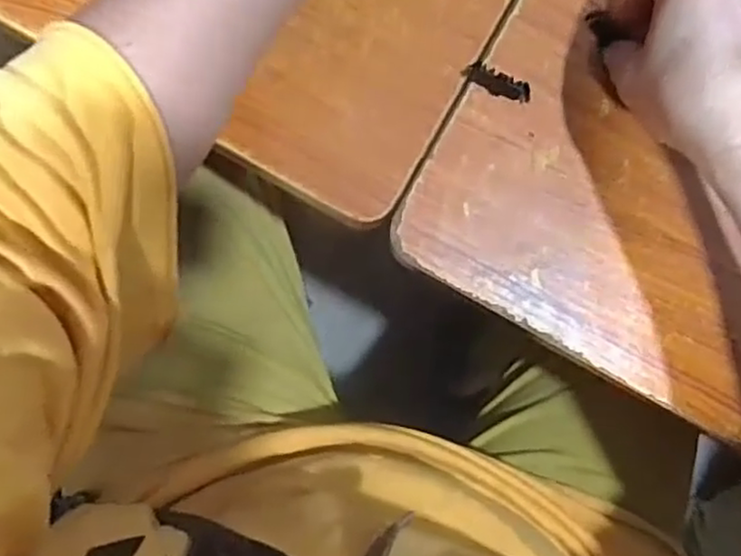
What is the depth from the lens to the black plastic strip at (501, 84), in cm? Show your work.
Edge pixels: (465, 70), (530, 100)
Actual span across the view ≈ 3.9 cm
Span in the image = sqrt((530 - 465)^2 + (100 - 70)^2) = 72 px
Focal length ≈ 700 px
Distance = focal length * actual span / span in the image = 700 * 3.9 / 72 = 37.9 cm
